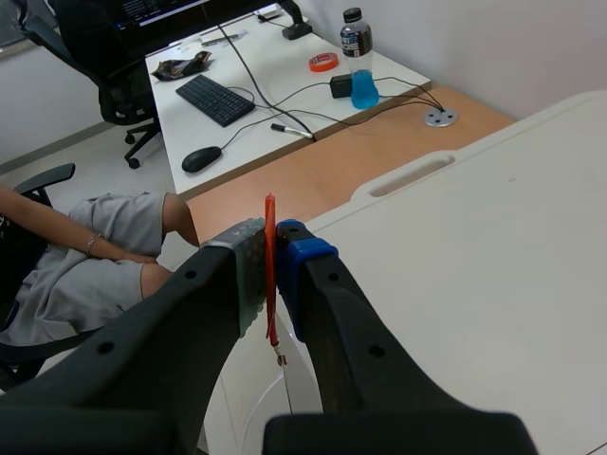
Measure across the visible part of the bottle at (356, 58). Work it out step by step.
True size ≈ 5.7 cm
Opposite edges: (347, 60), (372, 56)
Size in the image = √((372 − 347)² + (60 − 56)²) = 25 px
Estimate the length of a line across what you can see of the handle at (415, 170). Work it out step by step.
True size ≈ 12.9 cm
Opposite edges: (351, 200), (453, 153)
Size in the image = √((453 − 351)² + (200 − 153)²) = 112 px
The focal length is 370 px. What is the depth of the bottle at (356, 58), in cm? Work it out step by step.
Depth = focal length × true size / size in the image = 370 × 5.7 / 25 = 84.4 cm
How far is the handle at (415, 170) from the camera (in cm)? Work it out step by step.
Depth = focal length × true size / size in the image = 370 × 12.9 / 112 = 42.6 cm
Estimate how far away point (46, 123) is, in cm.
273.5
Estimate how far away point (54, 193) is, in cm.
246.6
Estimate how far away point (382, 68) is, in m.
1.039
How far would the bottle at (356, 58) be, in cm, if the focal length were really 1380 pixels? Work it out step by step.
Depth = focal length × true size / size in the image = 1380 × 5.7 / 25 = 314.6 cm
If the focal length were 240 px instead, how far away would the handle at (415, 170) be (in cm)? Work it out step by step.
Depth = focal length × true size / size in the image = 240 × 12.9 / 112 = 27.6 cm
